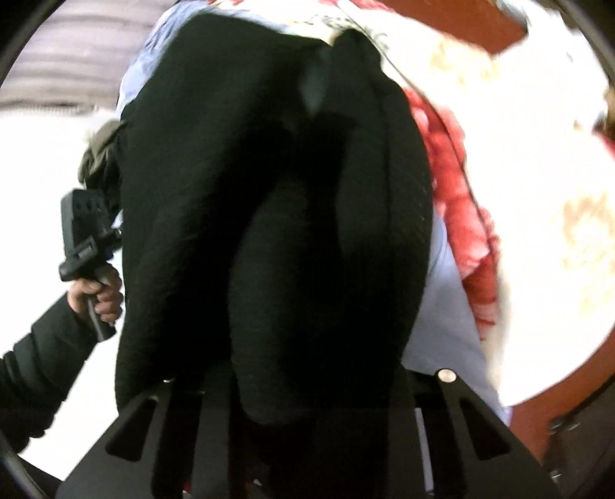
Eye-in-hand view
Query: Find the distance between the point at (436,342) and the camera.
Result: It's about 14.9cm away.
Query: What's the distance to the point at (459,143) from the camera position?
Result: Close to 15.4cm.
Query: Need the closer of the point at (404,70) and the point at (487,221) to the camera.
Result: The point at (487,221) is closer.
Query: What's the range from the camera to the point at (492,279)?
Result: Estimated at 14.0cm.
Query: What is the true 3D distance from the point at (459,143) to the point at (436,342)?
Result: Just about 16.5cm.
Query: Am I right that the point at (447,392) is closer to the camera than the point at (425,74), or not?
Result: yes
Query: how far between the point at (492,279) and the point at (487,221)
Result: Looks like 4.5cm.
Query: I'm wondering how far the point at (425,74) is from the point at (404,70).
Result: I get 2.8cm.
